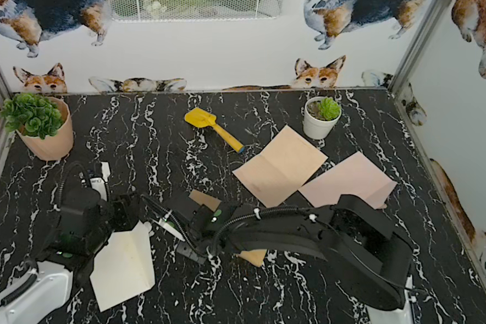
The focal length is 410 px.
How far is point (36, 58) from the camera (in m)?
1.170
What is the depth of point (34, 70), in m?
1.205
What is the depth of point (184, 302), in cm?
85.4
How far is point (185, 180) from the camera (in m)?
1.046
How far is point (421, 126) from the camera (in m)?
1.183
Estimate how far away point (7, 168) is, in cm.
108.3
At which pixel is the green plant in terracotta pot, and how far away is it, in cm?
(43, 124), 96.0 cm
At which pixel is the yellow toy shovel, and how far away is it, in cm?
(200, 119), 115.1 cm
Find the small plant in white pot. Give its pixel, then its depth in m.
(320, 113), 1.061 m
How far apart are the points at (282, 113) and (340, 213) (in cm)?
67.5
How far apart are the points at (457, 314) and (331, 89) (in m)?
0.674
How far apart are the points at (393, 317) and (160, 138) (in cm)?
72.3
